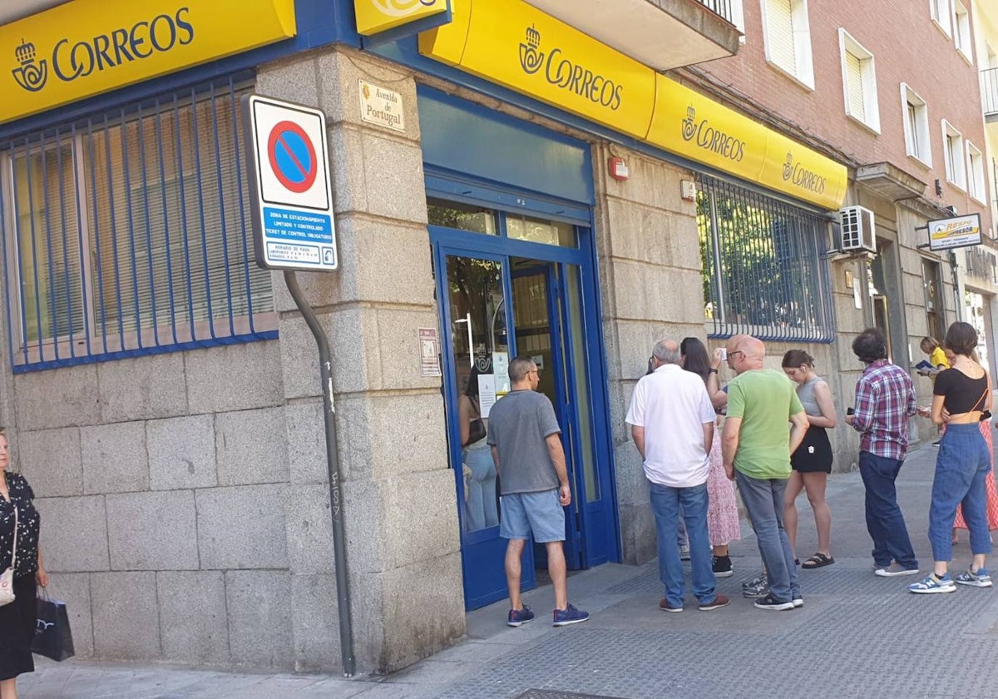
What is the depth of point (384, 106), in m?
6.11
